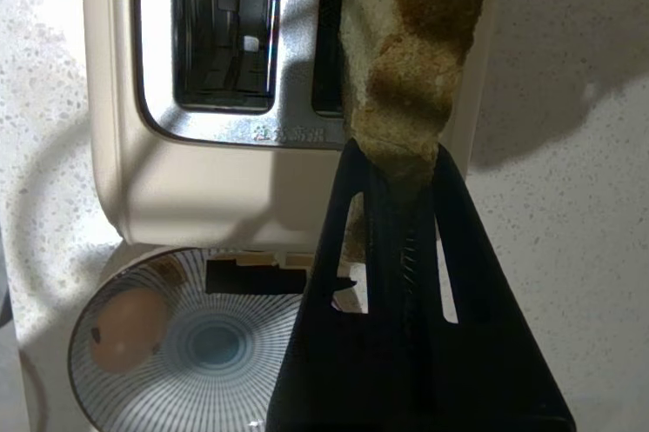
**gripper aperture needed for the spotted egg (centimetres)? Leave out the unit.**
4.1

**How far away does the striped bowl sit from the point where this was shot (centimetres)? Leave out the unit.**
37.8

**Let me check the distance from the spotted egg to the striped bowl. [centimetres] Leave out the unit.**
7.9

